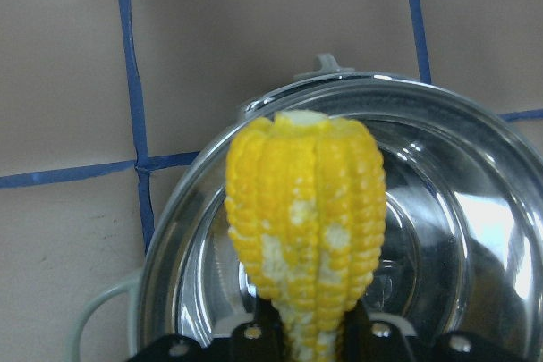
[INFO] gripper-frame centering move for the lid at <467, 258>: 11.6 centimeters right; 2.6 centimeters down.
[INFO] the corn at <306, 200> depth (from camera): 11.7 centimeters.
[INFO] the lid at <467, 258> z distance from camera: 27.2 centimeters.
